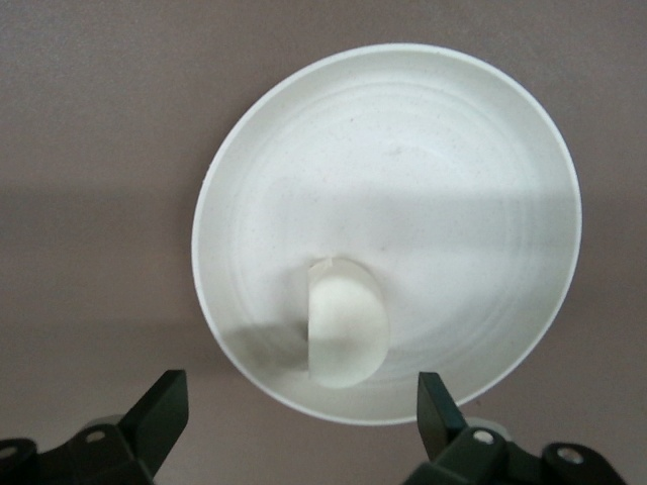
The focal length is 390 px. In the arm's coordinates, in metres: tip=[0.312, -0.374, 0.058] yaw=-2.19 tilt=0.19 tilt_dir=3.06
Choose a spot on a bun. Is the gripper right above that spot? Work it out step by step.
Bun: at (347, 333)
Spot straight below the gripper: (297, 326)
Error right in the image ~ 0.023 m
Error up in the image ~ 0.012 m
Image right, in the arm's axes = (cos(yaw), sin(yaw)) = (cos(-2.19), sin(-2.19)) = (-0.580, -0.814)
Image up, in the arm's axes = (-sin(yaw), cos(yaw)) = (0.814, -0.580)
Move = error right * image right + error up * image up = 0.023 * (-0.580, -0.814) + 0.012 * (0.814, -0.580) = (-0.004, -0.026) m
New position = tip + move = (0.312, -0.374) + (-0.004, -0.026) = (0.308, -0.400) m
Length of the move = sqrt((-0.004)**2 + (-0.026)**2) = 0.026 m
Lined up (within 0.02 m)? 0.026 >= 0.02, so no
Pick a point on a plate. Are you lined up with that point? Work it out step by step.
Plate: at (455, 181)
Spot straight below the gripper: (297, 326)
Error right in the image ~ 0.087 m
Error up in the image ~ 0.082 m
Image right, in the arm's axes = (cos(yaw), sin(yaw)) = (cos(-2.19), sin(-2.19)) = (-0.580, -0.814)
Image up, in the arm's axes = (-sin(yaw), cos(yaw)) = (0.814, -0.580)
Move = error right * image right + error up * image up = 0.087 * (-0.580, -0.814) + 0.082 * (0.814, -0.580) = (0.016, -0.118) m
New position = tip + move = (0.312, -0.374) + (0.016, -0.118) = (0.328, -0.492) m
Length of the move = sqrt(0.016**2 + (-0.118)**2) = 0.119 m
Lined up (within 0.02 m)? 0.119 >= 0.02, so no
